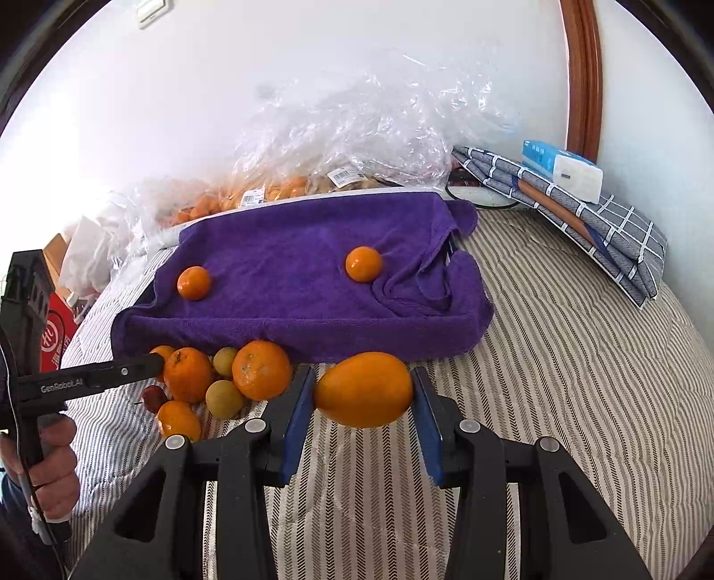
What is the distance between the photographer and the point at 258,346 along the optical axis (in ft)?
0.57

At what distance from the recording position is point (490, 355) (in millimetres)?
176

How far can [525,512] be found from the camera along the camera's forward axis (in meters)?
0.05

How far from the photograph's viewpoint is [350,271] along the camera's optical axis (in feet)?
0.77

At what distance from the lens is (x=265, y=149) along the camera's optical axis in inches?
16.05

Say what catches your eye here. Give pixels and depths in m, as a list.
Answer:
- striped bedcover (558, 379): 0.151 m

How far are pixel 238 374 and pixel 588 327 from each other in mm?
275

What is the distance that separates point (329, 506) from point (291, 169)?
0.45 metres

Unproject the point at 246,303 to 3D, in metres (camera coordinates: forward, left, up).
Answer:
(0.246, 0.109, 0.000)

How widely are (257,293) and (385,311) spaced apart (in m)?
0.13

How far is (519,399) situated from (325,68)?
0.52 m

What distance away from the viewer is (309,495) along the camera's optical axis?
0.12m

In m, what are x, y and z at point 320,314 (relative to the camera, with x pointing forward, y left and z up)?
(0.221, 0.033, -0.009)

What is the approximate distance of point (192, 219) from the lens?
16.00 inches

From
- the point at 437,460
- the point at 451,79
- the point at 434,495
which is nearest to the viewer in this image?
the point at 437,460

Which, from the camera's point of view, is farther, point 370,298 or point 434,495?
point 370,298

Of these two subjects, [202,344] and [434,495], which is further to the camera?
[202,344]

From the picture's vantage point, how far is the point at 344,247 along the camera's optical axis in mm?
280
